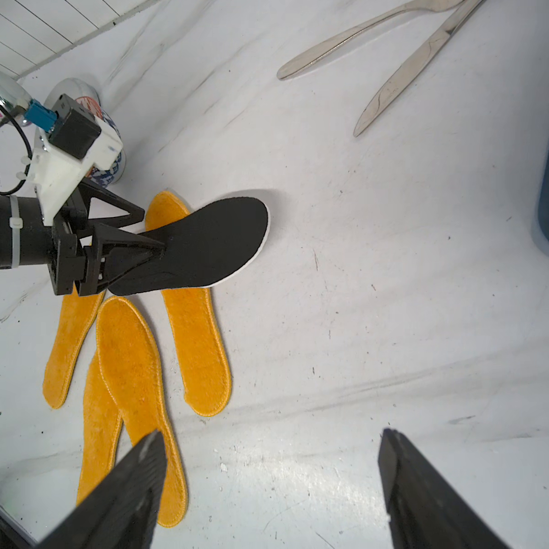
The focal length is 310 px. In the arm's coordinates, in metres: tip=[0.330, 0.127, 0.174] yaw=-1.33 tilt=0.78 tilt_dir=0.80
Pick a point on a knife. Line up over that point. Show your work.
Knife: pixel (415, 64)
Spot straight below the gripper: (373, 381)
Offset right in the picture ~ 0.046 m
Offset up in the picture ~ 0.230 m
Picture right, in the arm's axes = (cos(yaw), sin(yaw)) = (cos(-1.33), sin(-1.33)) = (0.238, -0.971)
Picture up, in the arm's axes = (-sin(yaw), cos(yaw)) = (0.971, 0.238)
Move = offset right * picture right + offset up * picture up = 0.046 * (0.238, -0.971) + 0.230 * (0.971, 0.238) = (0.234, 0.010) m
Goal = tip + move = (0.330, 0.127) + (0.234, 0.010) = (0.564, 0.137) m
Length of the move = sqrt(0.234**2 + 0.010**2) = 0.234 m
Lined up before the move (within 0.02 m)? 0.234 >= 0.02, so no
